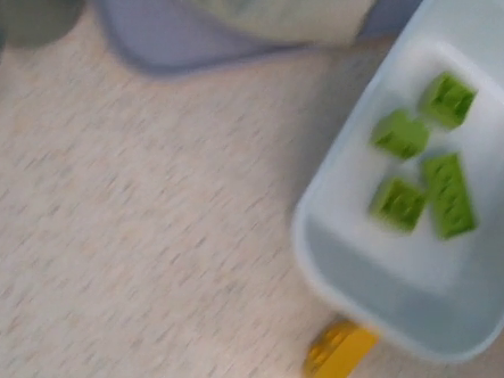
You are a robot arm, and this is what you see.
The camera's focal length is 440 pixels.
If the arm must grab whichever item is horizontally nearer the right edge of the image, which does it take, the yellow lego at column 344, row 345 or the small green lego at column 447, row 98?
the small green lego
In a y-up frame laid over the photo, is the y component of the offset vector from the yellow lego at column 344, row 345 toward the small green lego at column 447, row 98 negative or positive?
positive
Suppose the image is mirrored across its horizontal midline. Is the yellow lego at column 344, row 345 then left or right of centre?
right
